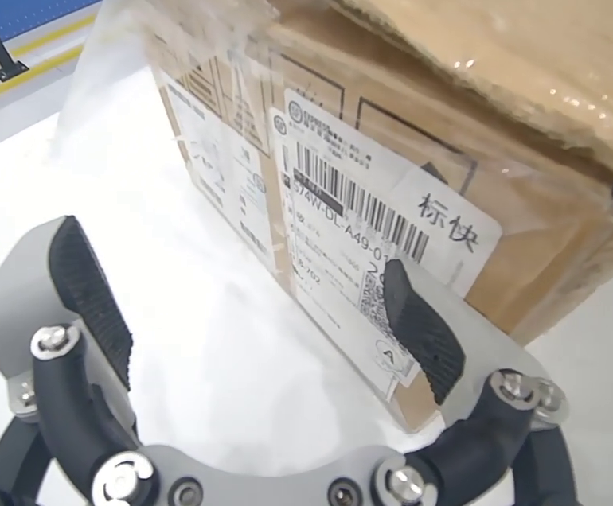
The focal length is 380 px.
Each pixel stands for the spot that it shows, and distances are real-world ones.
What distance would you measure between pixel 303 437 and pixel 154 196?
0.656ft

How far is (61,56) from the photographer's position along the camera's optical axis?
1.628m

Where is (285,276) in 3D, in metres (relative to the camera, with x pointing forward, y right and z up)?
(0.215, -0.012, -0.013)

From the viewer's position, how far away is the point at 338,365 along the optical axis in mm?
214

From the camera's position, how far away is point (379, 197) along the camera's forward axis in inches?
4.19

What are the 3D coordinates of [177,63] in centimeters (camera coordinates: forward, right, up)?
(15.8, -5.7, 8.5)

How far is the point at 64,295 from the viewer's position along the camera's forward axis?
80mm

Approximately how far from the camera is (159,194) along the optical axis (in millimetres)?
285

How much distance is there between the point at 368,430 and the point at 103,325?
15.1 centimetres

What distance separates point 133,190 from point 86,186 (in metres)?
0.044

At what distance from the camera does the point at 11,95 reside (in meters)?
1.462

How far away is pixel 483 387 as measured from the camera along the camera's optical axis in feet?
0.264

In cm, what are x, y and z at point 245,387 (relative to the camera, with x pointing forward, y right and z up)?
(20.8, -3.3, -7.3)

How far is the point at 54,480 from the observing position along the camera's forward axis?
180 millimetres

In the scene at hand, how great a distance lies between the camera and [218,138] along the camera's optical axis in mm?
167

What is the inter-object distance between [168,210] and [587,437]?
0.916 feet

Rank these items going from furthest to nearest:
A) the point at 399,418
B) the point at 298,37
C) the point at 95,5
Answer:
the point at 95,5, the point at 399,418, the point at 298,37

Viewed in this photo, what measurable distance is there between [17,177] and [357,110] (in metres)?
0.339

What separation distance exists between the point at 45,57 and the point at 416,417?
219.9cm

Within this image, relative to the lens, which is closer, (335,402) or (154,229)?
(335,402)

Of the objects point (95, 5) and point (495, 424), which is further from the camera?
point (95, 5)

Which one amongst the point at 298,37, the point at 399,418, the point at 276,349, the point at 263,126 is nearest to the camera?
the point at 298,37
